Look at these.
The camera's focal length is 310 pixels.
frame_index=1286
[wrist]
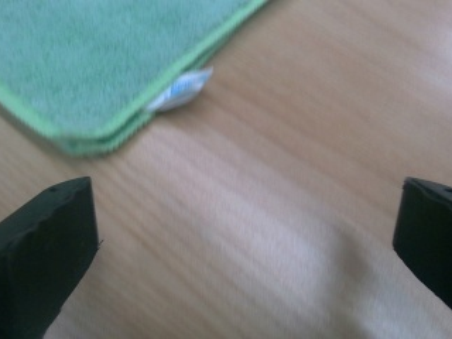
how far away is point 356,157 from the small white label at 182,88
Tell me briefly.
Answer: About 8 centimetres apart.
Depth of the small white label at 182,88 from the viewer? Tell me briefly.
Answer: Approximately 13 centimetres.
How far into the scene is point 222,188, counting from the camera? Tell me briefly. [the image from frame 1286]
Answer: Around 12 centimetres.
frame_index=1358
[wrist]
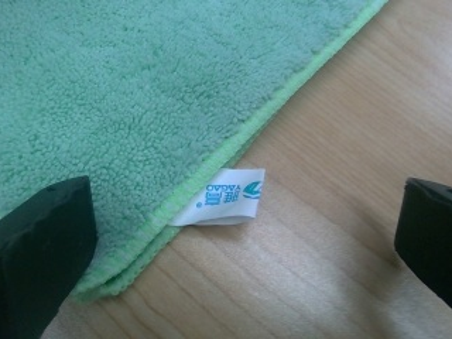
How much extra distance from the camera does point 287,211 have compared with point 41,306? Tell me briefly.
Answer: By about 4 centimetres.
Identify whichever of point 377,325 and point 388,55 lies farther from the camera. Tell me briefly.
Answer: It's point 388,55.
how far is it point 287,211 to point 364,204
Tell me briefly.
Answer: 3 centimetres
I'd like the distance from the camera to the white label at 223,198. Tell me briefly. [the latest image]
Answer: 10 centimetres or so.
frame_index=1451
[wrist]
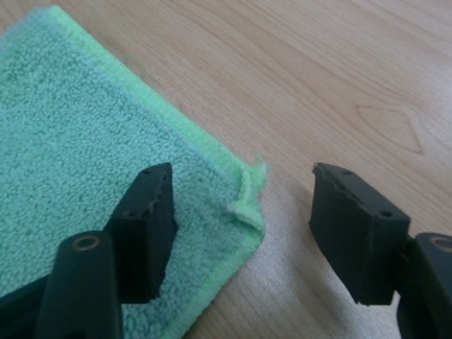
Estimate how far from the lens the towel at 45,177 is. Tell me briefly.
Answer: Its depth is about 10 centimetres.
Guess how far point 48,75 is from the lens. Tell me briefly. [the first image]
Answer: I'd estimate 14 centimetres.
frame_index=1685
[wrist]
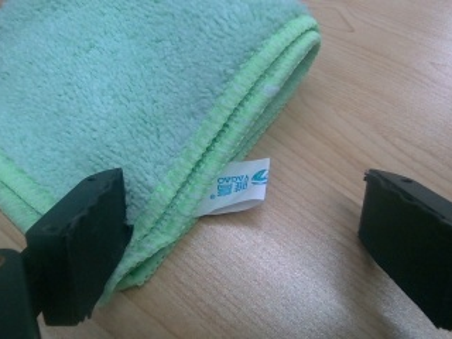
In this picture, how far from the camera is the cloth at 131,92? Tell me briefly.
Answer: It's about 10 centimetres away.
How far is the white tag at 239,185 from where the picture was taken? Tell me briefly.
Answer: Depth: 10 centimetres.
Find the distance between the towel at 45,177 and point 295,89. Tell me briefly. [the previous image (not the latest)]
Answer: Somewhere around 10 centimetres.
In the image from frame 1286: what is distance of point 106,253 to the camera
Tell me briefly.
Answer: I'd say 11 centimetres.
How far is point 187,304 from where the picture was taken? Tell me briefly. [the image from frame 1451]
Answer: 8 centimetres, roughly.
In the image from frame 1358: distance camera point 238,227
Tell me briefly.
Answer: Approximately 10 centimetres.
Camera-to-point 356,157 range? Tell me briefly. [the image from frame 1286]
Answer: Approximately 13 centimetres.
